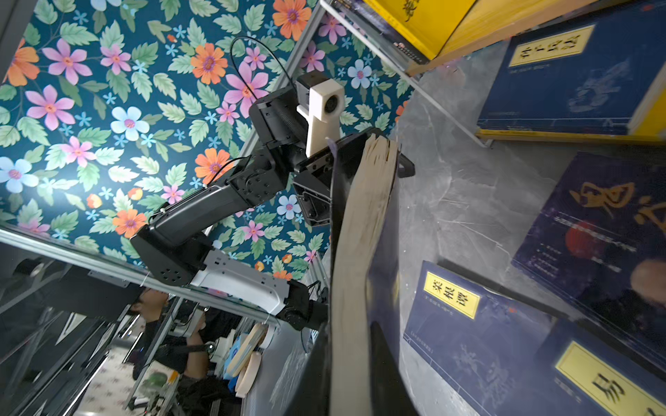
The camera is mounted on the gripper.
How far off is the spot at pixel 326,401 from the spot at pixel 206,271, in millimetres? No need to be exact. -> ~492 millimeters.
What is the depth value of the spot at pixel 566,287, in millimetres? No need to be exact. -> ~248 millimeters.
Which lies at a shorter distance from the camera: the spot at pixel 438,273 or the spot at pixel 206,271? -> The spot at pixel 438,273.
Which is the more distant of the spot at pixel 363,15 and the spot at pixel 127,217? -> The spot at pixel 127,217.
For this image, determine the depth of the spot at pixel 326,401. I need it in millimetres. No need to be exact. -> ~61 millimeters.
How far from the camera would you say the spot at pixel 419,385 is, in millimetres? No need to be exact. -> ~68 millimeters.
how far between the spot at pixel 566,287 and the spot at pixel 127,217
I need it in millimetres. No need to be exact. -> ~1023 millimeters.
